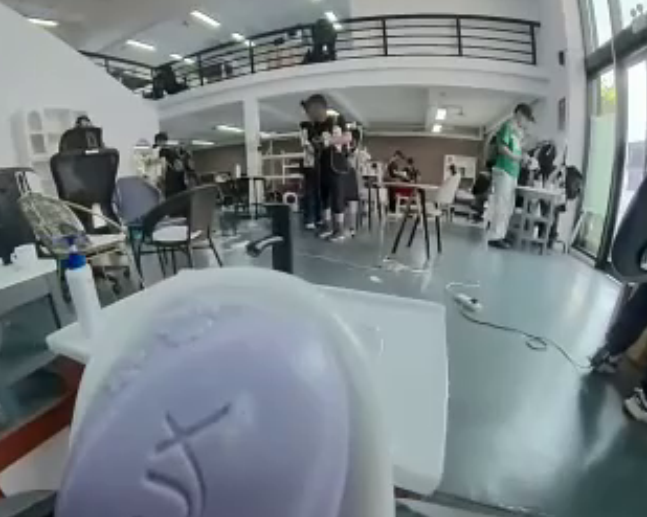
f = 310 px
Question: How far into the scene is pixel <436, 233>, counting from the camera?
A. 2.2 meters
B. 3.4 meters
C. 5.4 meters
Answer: B

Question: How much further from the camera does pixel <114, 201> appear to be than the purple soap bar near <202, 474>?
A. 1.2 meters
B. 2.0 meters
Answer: B

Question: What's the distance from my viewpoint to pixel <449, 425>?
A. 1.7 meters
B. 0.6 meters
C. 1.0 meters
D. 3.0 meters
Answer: C

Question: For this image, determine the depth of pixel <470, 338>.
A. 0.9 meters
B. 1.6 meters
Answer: B

